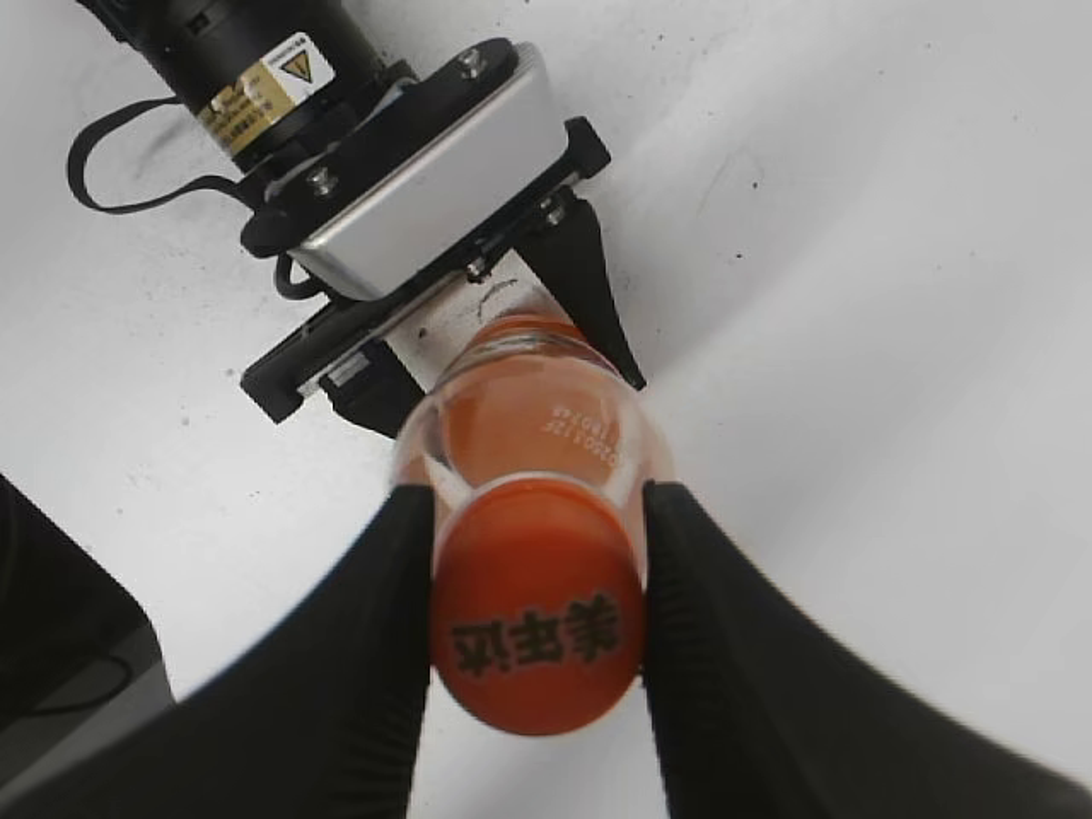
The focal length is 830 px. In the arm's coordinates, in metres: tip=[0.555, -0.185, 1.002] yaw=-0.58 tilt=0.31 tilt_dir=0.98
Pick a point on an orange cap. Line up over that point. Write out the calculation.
Orange cap: pixel (538, 601)
Going straight down, the gripper lands at: (542, 554)
Gap right in the picture ~ -0.001 m
Gap up in the picture ~ -0.001 m
Picture right, in the arm's axes = (cos(yaw), sin(yaw)) = (cos(-0.58), sin(-0.58)) = (0.836, -0.548)
Picture up, in the arm's axes = (-sin(yaw), cos(yaw)) = (0.548, 0.836)
Move = gap right * picture right + gap up * picture up = -0.001 * (0.836, -0.548) + (-0.001) * (0.548, 0.836) = (-0.001, 0.000) m
New position = tip + move = (0.555, -0.185) + (-0.001, 0.000) = (0.554, -0.185) m
Distance to move = sqrt((-0.001)**2 + 0.000**2) = 0.001 m
Lined up to begin with (within 0.02 m)? 0.001 < 0.02, so yes
